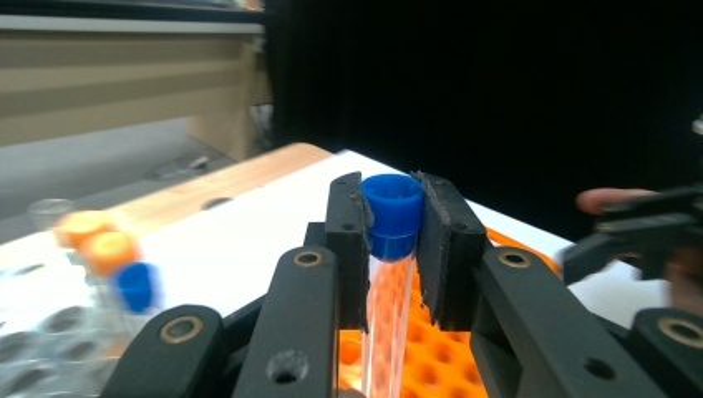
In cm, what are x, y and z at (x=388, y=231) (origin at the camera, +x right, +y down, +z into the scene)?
(1.0, 0.9, 10.0)

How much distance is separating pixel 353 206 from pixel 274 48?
4.639ft

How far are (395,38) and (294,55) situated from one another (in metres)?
0.400

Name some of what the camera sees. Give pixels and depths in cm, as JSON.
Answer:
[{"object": "blue cap", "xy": [392, 214], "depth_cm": 9.8}]

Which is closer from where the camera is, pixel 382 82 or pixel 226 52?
pixel 382 82

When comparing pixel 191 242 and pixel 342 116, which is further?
pixel 342 116

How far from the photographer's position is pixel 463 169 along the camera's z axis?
3.807 ft

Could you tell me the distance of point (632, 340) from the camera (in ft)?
0.201

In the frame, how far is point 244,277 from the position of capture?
333 millimetres

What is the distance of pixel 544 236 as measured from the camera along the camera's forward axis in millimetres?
462

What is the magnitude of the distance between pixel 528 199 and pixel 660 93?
39.2 centimetres

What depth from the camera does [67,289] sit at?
206 mm

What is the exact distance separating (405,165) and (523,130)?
414 millimetres

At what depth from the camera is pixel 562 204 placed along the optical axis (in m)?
1.007

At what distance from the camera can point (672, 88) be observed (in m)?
0.799

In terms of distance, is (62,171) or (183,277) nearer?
(183,277)

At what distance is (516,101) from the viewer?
1.005 meters

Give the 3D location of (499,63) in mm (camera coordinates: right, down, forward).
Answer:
(418, -380, 1006)
